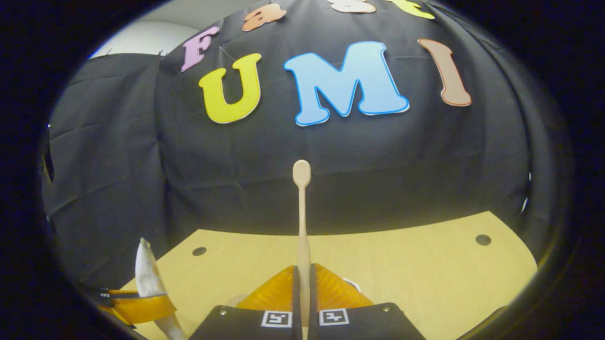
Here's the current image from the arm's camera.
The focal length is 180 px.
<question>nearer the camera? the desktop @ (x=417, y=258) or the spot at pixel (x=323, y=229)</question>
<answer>desktop @ (x=417, y=258)</answer>
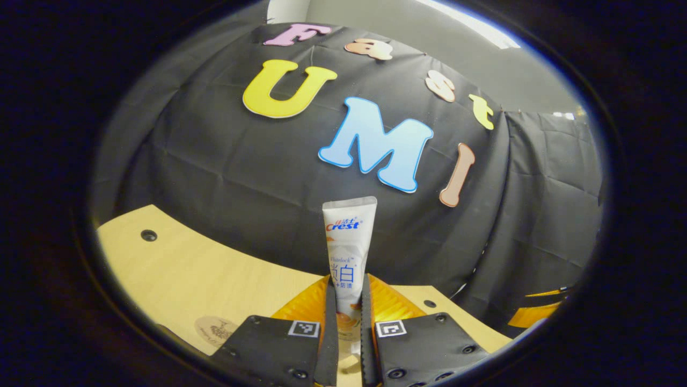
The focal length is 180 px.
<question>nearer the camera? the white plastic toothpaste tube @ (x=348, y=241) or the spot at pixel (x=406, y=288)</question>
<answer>white plastic toothpaste tube @ (x=348, y=241)</answer>
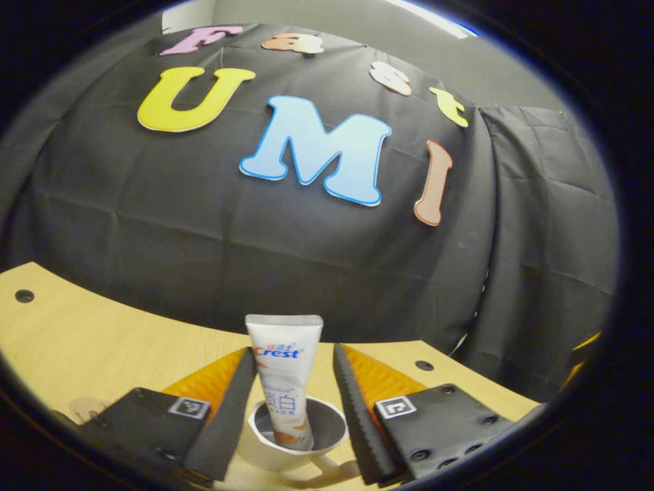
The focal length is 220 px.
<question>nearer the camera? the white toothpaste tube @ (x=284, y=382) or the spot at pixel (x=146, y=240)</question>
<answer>white toothpaste tube @ (x=284, y=382)</answer>
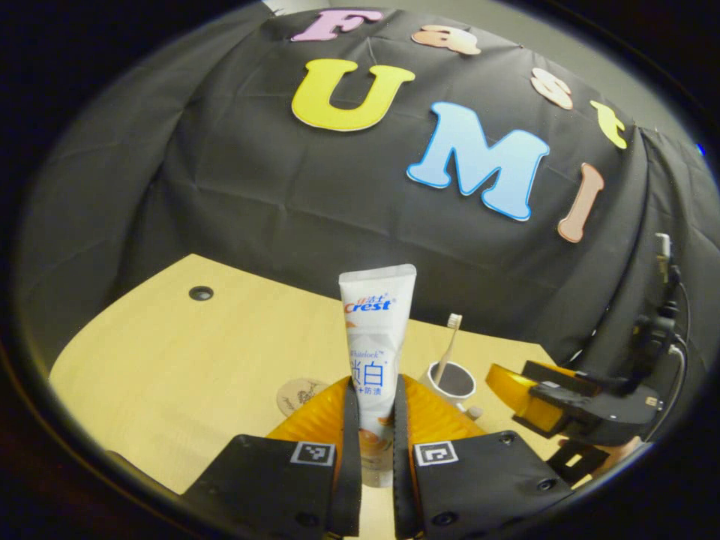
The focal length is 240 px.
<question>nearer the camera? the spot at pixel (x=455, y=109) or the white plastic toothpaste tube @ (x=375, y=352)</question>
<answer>white plastic toothpaste tube @ (x=375, y=352)</answer>
